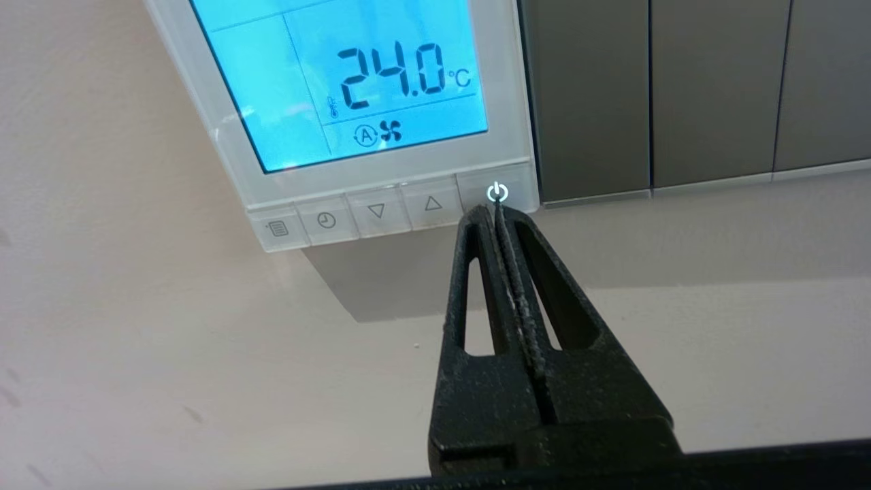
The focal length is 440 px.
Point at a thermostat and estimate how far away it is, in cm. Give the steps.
Location: (358, 94)
Edges: (206, 126), (526, 90)
Apparent size = √((526 − 206)² + (126 − 90)²) = 322 px
Real size ≈ 8.3 cm
Distance from the camera = focal length × real size / apparent size = 440 × 8.3 / 322 = 11.3 cm
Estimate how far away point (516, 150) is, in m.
0.111
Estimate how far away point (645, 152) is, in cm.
10.9
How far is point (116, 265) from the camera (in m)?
0.163
